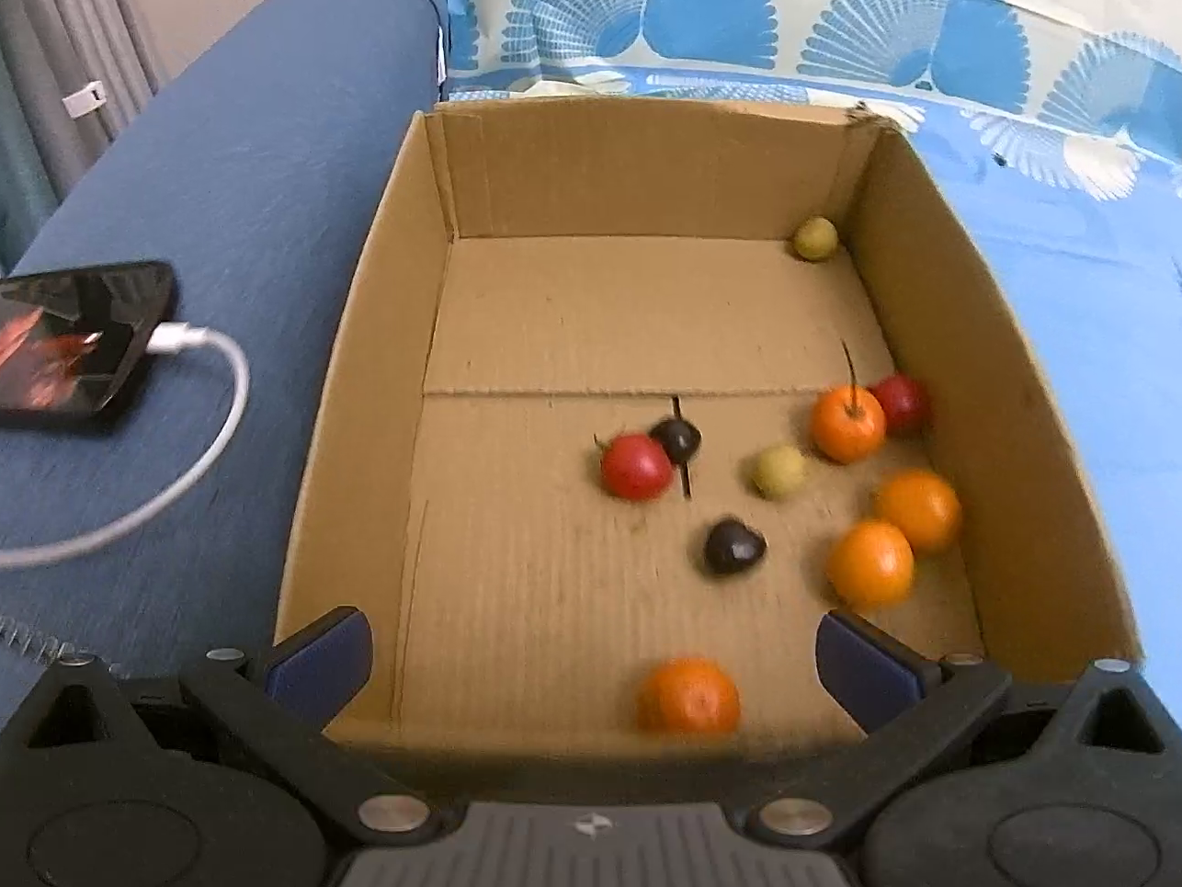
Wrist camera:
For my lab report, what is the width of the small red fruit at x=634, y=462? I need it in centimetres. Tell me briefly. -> Around 3.3 centimetres, I'd say.
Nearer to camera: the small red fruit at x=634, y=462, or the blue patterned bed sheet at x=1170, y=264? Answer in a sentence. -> The small red fruit is closer.
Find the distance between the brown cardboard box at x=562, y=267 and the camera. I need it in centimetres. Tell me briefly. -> Somewhere near 41.1 centimetres.
